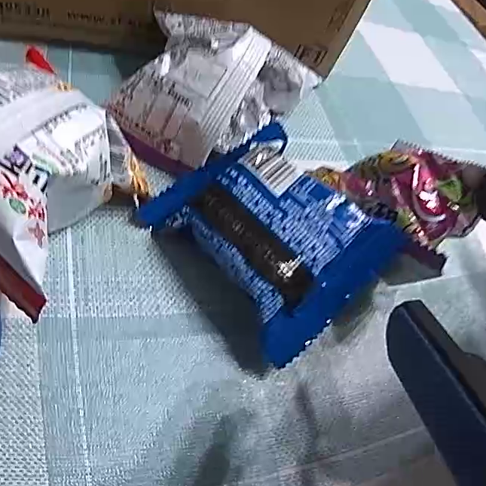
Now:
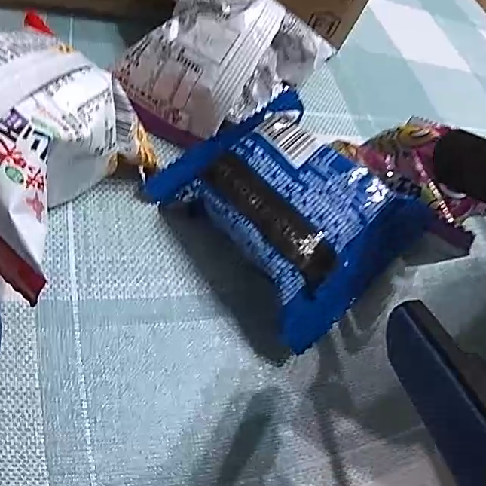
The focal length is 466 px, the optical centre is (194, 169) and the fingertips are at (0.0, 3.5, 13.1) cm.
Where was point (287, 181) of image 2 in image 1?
[268, 209]
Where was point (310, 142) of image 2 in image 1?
[290, 172]
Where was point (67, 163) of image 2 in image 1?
[65, 194]
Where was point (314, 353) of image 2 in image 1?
[294, 367]
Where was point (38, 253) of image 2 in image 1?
[39, 275]
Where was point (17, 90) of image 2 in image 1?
[20, 129]
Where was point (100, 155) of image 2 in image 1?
[96, 186]
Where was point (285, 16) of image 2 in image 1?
[271, 50]
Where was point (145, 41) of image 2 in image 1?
[139, 76]
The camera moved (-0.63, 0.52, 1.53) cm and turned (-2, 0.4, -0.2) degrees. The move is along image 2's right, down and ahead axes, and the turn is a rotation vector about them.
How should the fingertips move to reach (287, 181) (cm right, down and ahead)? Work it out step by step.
In image 1: (268, 209)
Lens distortion: small
Without the rotation = (268, 209) rotated by (2, -0.4, 0.2) degrees = (264, 193)
Disparity in x = 264 - 287 = -23 px
Pixels from centre = 264 - 194 = 70 px
Depth = (focal length * move right - pixels from centre * move ahead) / disparity = (466 * (-0.63) - 70 * 1.53) / (-23) = (-293.58 - 107.1) / (-23) = -400.68 / (-23) = 17.4 cm
Right of the camera = (x - centre x) * depth / focal length = (287 - 194) * 17.4 / 466 = 3.5 cm
Down from the camera = (y - centre y) * depth / focal length = (181 - 169) * 17.4 / 466 = 0.4 cm
Offset = (right, down, depth) - fingertips = (3.5, 0.4, 17.4) - (0.0, 3.5, 13.1) = (3.5, -3.1, 4.3) cm
Would the fingertips close on that exact spot? no
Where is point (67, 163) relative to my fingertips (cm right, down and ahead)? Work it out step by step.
In image 1: (65, 194)
Lens distortion: too large to triangulate
Estimated depth ~ 15.2 cm
Right of the camera = (x - centre x) * depth / focal length = (67 - 194) * 15.2 / 466 = -4.1 cm
Down from the camera = (y - centre y) * depth / focal length = (163 - 169) * 15.2 / 466 = -0.2 cm
Offset = (right, down, depth) - fingertips = (-4.1, -0.2, 15.2) - (0.0, 3.5, 13.1) = (-4.1, -3.7, 2.1) cm
Would the fingertips close on that exact spot? no
